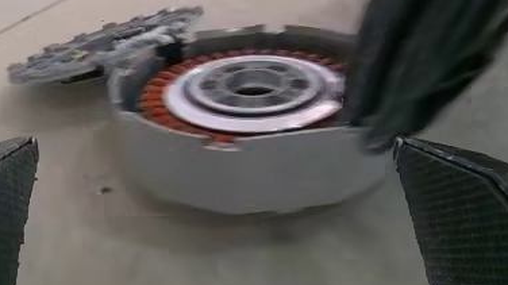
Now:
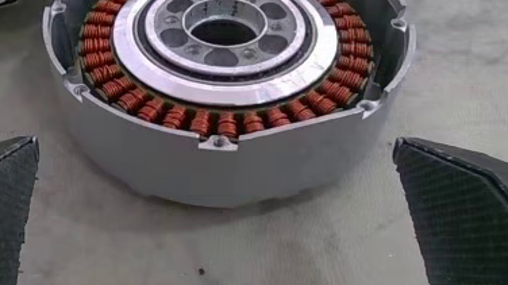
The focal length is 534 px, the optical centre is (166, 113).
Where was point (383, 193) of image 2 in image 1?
out of view
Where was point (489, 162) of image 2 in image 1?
on the gripper
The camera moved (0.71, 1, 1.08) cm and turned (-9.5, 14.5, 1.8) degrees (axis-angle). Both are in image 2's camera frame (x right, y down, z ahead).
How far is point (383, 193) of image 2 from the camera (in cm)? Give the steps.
Same point in image 1: out of view, so can't triangulate
Depth by eye ≈ 12.4 cm
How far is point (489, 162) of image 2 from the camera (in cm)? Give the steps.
Same point in image 1: it moves with the camera, so can't triangulate
Depth by eye ≈ 7.6 cm
